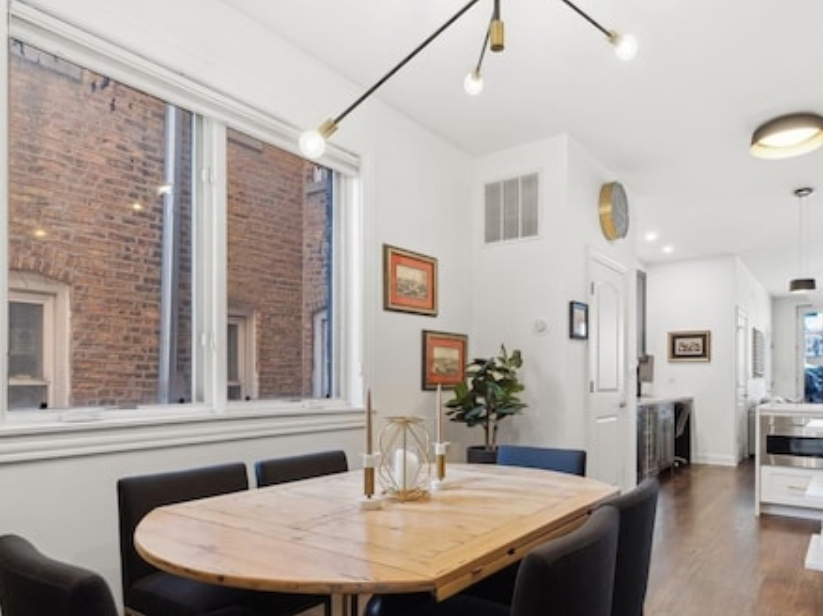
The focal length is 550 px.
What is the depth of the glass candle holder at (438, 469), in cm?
197.4
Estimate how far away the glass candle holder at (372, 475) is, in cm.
171.5
